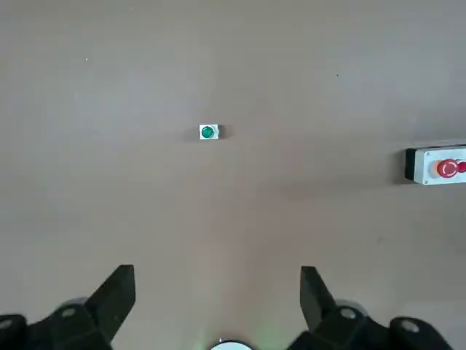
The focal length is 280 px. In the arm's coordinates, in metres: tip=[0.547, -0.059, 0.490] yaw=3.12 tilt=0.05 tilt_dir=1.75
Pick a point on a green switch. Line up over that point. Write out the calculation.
Green switch: pixel (209, 132)
Where the gripper would land: (232, 164)
Gap right in the image ~ -0.045 m
Gap up in the image ~ 0.072 m
Image right, in the arm's axes = (cos(yaw), sin(yaw)) = (cos(3.12), sin(3.12)) = (-1.000, 0.022)
Image up, in the arm's axes = (-sin(yaw), cos(yaw)) = (-0.022, -1.000)
Move = gap right * image right + gap up * image up = -0.045 * (-1.000, 0.022) + 0.072 * (-0.022, -1.000) = (0.043, -0.073) m
Goal = tip + move = (0.547, -0.059) + (0.043, -0.073) = (0.590, -0.132) m
Length of the move = sqrt(0.043**2 + (-0.073)**2) = 0.085 m
Already lined up (within 0.02 m)? 0.085 >= 0.02, so no
